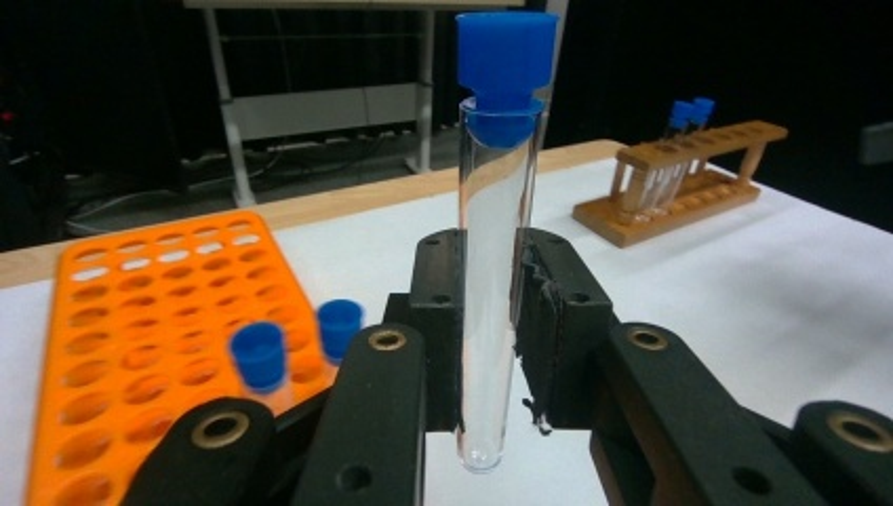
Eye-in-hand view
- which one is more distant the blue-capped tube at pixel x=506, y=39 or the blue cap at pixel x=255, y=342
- the blue cap
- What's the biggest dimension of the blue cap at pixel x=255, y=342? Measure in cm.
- 2.1 cm
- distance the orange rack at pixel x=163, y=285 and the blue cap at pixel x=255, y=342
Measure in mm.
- 170 mm
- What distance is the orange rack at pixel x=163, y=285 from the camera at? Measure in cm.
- 26.7 cm
